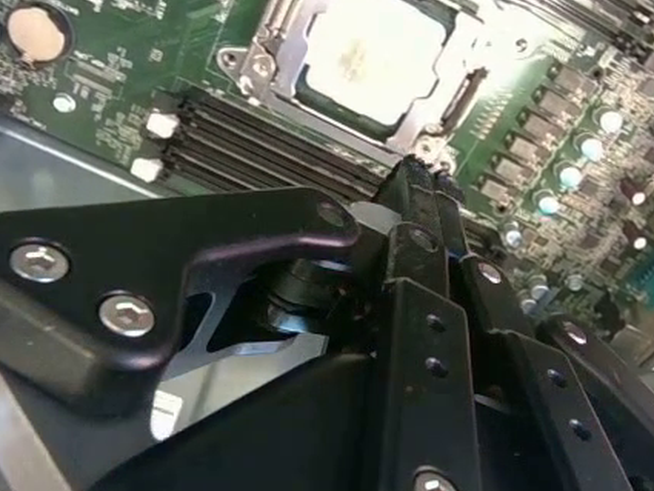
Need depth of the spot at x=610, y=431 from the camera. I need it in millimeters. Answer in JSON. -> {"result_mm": 98}
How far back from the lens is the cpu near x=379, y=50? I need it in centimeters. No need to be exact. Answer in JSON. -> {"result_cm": 22}
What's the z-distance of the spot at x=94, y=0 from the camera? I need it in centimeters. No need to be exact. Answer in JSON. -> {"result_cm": 23}
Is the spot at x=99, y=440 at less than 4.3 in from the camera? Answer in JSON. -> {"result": true}
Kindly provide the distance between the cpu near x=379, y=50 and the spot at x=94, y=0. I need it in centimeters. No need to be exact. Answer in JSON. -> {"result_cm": 11}
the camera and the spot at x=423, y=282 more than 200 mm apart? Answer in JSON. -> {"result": false}
